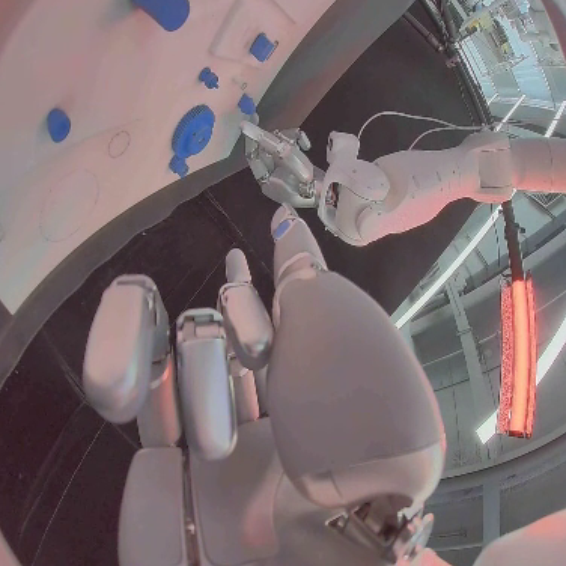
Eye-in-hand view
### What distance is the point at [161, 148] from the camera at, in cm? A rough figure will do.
Its depth is about 19 centimeters.

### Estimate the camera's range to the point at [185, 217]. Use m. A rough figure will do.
0.80 meters.

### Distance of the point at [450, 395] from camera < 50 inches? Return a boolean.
false

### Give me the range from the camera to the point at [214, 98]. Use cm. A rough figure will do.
It's about 21 centimeters away.

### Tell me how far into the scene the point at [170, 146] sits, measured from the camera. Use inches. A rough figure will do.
I'd estimate 8 inches.

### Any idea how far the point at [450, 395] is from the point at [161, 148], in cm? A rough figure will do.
Close to 331 centimeters.

